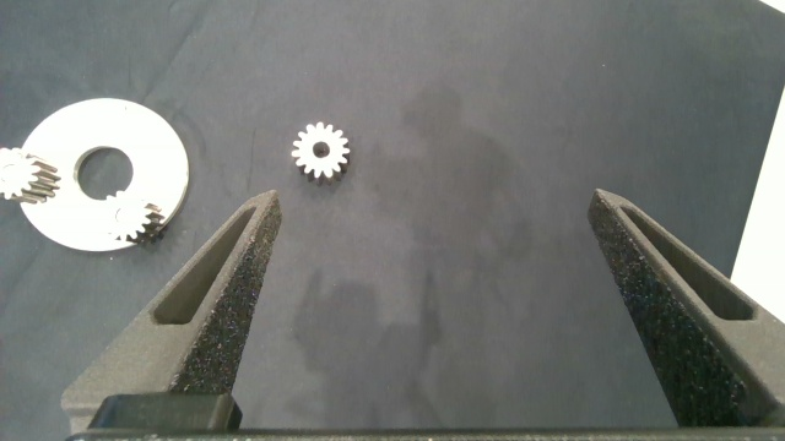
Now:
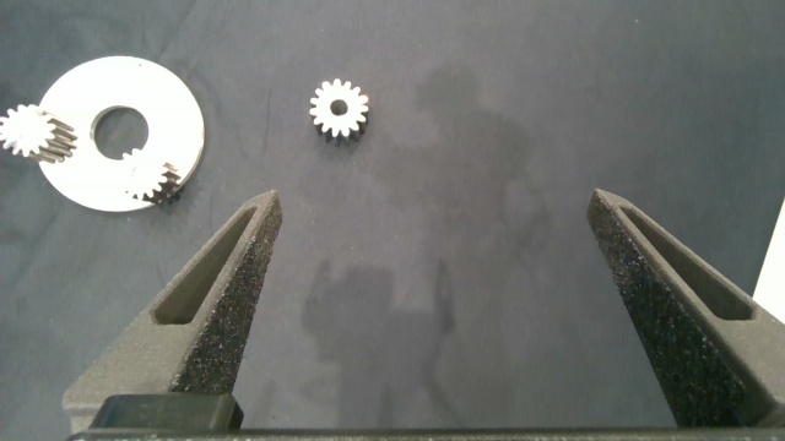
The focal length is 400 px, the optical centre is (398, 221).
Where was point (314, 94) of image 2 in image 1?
[297, 137]
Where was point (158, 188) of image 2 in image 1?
[142, 229]
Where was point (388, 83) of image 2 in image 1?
[369, 124]
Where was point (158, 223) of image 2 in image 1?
[141, 262]
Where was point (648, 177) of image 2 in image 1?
hidden
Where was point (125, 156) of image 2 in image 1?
[109, 197]
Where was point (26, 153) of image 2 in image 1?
[8, 196]
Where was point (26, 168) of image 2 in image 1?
[7, 210]
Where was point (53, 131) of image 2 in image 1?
[36, 174]
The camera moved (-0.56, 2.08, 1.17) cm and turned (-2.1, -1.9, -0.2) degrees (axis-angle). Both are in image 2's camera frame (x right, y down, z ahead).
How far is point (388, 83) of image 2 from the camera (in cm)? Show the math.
In image 1: (369, 124)
Lens distortion: small
With the camera's turn undone = (369, 124) rotated by (2.1, 1.9, 0.2) degrees = (382, 108)
Shift in y = 108 - 83 = 25 px
Pixels from centre = 108 - 221 = -113 px
Depth = (focal length * move down - pixels from centre * move ahead) / shift = (400 * 2.08 - (-113) * 1.17) / 25 = (832 - (-132.21)) / 25 = 964.21 / 25 = 38.6 cm
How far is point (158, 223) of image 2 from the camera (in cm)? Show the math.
In image 1: (141, 262)
Lens distortion: small
With the camera's turn undone = (141, 262) rotated by (2.1, 1.9, 0.2) degrees = (160, 246)
Shift in y = 246 - 223 = 23 px
Pixels from centre = 246 - 221 = 25 px
Depth = (focal length * move down - pixels from centre * move ahead) / shift = (400 * 2.08 - 25 * 1.17) / 23 = (832 - 29.25) / 23 = 802.75 / 23 = 34.9 cm
